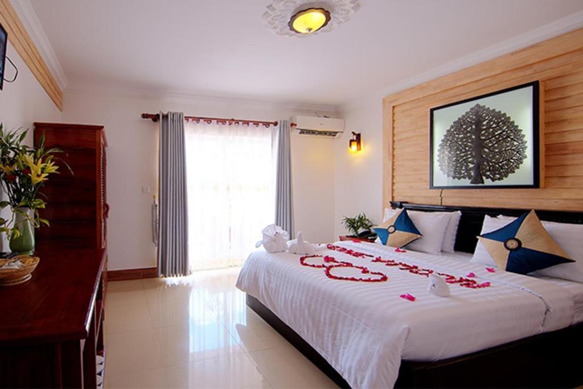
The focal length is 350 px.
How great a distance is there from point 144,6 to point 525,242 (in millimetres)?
3332

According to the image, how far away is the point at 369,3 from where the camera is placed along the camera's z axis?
2.53 m

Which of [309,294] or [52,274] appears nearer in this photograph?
[52,274]

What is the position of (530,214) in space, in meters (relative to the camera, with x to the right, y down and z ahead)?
(1.87, 0.16, 2.70)

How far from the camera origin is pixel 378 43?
322 cm

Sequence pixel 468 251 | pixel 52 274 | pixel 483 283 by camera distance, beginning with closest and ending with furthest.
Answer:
pixel 52 274
pixel 483 283
pixel 468 251

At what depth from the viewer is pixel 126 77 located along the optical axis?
13.9 ft

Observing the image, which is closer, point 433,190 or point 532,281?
point 532,281

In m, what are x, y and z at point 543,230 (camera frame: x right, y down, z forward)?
(1.87, 0.27, 2.57)

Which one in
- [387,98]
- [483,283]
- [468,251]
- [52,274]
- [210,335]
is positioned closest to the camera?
[52,274]

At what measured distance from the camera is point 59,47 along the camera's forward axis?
332 cm

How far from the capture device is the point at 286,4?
2.47 m

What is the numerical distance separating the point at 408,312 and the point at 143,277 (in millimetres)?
4055

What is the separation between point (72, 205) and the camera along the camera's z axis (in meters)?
3.34

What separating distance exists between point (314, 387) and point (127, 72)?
3.84 metres

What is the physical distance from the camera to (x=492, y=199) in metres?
3.36

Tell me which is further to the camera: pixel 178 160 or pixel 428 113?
pixel 178 160

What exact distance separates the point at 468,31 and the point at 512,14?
0.35 metres

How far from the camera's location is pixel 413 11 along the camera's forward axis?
265cm

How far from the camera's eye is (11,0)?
238 centimetres

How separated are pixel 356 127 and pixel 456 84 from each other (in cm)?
183

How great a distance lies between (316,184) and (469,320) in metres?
4.19

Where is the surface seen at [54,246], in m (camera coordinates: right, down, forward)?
(-2.23, 0.49, 3.25)
